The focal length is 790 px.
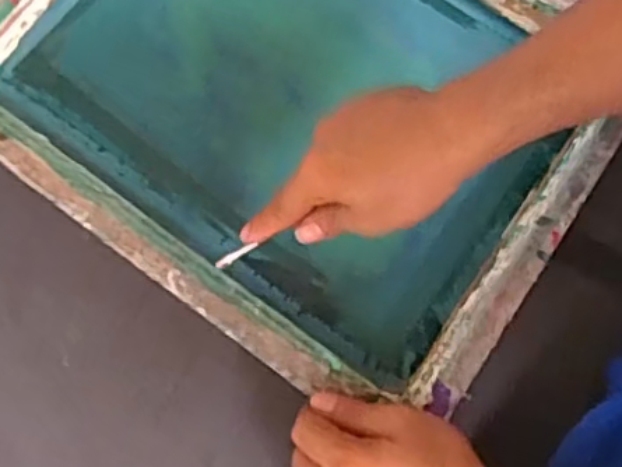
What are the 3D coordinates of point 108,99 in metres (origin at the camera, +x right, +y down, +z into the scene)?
(-0.159, -0.105, 0.614)

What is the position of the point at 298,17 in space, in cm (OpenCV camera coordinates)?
(-1.0, -17.6, 62.8)

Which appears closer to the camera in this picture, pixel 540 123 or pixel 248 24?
pixel 540 123

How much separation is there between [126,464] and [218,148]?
0.234m

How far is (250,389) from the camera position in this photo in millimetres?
592

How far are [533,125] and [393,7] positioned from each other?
0.236m

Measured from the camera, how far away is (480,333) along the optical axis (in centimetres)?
56.0

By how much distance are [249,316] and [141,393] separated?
0.330 ft

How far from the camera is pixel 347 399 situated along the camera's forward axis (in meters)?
0.547

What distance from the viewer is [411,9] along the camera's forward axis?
2.048 ft

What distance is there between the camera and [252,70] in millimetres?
624

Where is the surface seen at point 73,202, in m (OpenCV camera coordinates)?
(-0.172, -0.024, 0.575)

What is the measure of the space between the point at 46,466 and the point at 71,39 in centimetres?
31.7

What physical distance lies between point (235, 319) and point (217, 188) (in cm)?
10.7

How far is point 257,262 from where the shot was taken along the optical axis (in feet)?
1.951

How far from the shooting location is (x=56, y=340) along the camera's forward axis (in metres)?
0.592

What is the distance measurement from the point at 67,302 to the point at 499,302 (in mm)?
313

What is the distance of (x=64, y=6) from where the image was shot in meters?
0.632

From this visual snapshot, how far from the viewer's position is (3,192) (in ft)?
1.982

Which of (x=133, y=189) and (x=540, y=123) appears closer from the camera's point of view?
(x=540, y=123)
